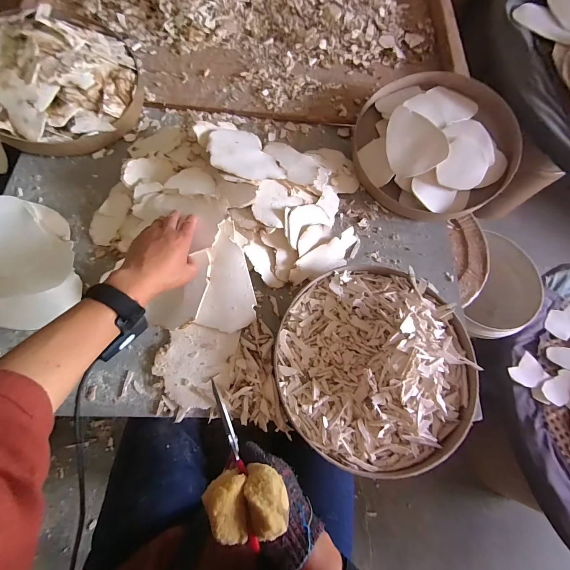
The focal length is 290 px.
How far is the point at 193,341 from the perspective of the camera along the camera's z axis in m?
0.46

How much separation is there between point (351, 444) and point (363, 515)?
0.65 meters

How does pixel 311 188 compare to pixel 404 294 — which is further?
pixel 311 188

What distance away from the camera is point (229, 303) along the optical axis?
0.46 m

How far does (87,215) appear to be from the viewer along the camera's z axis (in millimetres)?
520

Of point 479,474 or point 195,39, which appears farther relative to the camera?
point 479,474

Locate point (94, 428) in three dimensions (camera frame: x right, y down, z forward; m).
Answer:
(-0.588, 0.443, 0.907)

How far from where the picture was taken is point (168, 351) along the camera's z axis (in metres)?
0.45

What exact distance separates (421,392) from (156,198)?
0.51 m

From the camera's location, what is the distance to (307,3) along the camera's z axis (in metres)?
0.68

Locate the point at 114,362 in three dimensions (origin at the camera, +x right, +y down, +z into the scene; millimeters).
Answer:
(-262, 119, 450)

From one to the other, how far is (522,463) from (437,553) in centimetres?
40.2

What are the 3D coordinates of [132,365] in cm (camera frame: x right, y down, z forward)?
(-23.3, 12.3, 44.8)

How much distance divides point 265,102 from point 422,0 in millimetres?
541

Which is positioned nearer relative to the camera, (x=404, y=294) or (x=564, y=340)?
(x=404, y=294)

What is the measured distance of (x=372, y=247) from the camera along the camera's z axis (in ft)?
1.80

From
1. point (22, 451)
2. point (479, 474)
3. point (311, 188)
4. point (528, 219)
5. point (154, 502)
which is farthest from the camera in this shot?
point (528, 219)

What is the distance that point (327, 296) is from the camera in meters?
0.49

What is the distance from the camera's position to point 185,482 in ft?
1.54

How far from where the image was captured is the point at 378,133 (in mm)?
604

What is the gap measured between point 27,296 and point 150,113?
0.43 m

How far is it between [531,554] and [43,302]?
134.5 centimetres

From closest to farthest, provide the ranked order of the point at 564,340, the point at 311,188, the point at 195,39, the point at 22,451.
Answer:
the point at 22,451 → the point at 311,188 → the point at 195,39 → the point at 564,340
